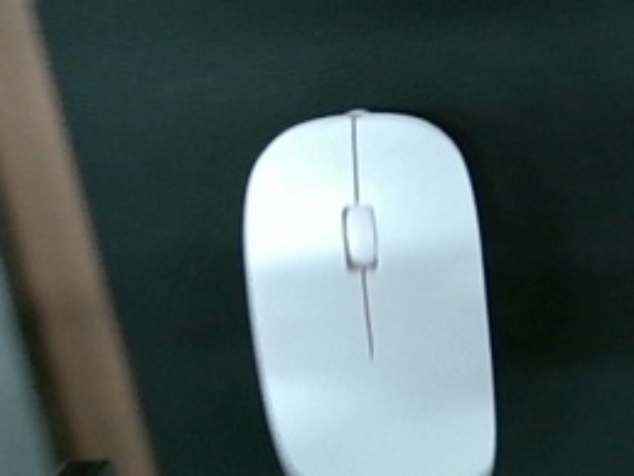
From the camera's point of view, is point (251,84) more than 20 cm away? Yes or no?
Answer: yes
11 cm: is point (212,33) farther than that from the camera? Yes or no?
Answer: yes
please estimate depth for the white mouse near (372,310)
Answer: Relative to the camera, the white mouse near (372,310) sits at a depth of 25.8 cm.
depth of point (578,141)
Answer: Point (578,141) sits 23.4 cm from the camera.
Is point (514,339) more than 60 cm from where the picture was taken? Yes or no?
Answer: no
